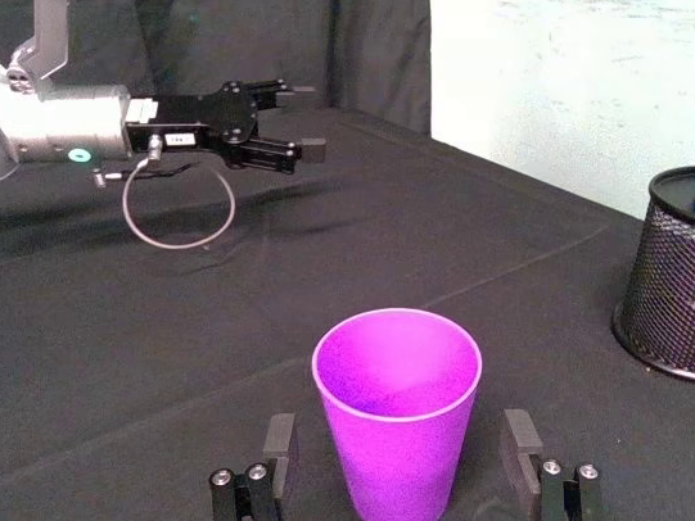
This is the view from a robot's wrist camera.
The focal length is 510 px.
whats closer to the camera the point at 510,330 or the point at 590,45
The point at 510,330.
whats closer to the camera the small white label at 143,112 or the point at 594,72
The small white label at 143,112.
whats closer to the camera the point at 420,264 or the point at 595,123
The point at 420,264.
